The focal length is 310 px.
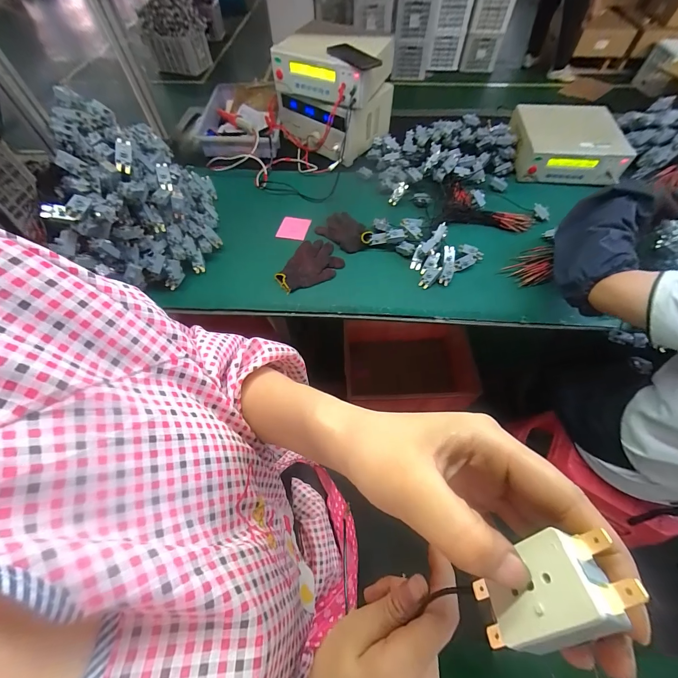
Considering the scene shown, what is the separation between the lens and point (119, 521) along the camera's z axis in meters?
0.155

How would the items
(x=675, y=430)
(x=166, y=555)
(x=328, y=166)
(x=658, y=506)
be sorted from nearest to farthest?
(x=166, y=555) → (x=675, y=430) → (x=658, y=506) → (x=328, y=166)

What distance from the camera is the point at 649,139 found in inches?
40.75

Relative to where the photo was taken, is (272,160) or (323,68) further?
(272,160)

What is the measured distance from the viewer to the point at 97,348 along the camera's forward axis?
0.589ft

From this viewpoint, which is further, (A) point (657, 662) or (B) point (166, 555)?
(A) point (657, 662)

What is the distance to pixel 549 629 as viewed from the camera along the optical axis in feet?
0.344

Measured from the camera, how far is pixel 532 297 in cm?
78.5

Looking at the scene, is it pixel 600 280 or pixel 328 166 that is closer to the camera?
pixel 600 280

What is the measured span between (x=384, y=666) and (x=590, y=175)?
134.0 cm

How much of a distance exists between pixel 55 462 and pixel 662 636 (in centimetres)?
170.1

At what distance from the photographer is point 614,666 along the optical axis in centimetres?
10.5

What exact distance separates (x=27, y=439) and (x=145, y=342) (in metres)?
0.075

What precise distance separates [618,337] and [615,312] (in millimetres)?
160

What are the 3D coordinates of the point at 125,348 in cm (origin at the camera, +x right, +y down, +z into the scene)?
(-13.0, 0.6, 19.0)

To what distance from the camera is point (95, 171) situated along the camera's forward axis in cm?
61.4

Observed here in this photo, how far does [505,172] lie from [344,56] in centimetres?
62.9

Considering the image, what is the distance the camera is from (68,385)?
154mm

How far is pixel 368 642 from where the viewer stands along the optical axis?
184 millimetres

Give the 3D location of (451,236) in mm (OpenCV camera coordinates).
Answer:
(316, -286, 871)

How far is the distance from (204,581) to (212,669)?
1.55 inches

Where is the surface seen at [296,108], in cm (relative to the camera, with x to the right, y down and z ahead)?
(-14.1, -76.6, 103.6)

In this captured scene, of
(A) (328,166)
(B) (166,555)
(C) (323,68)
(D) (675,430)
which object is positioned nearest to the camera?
(B) (166,555)
